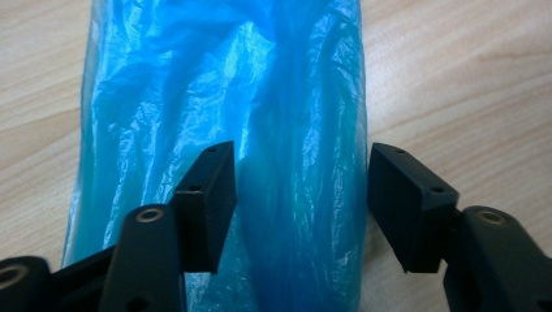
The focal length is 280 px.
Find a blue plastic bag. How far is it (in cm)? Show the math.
Position in the image: (211, 72)
Edge pixels: (80, 153), (364, 156)
Apparent size = √((364 − 80)² + (156 − 153)²) = 284 px
Physical size ≈ 10.5 cm
Distance = focal length × physical size ÷ apparent size = 280 × 10.5 ÷ 284 = 10.4 cm
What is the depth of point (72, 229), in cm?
10.1
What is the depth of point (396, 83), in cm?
12.2
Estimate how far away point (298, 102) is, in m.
0.094
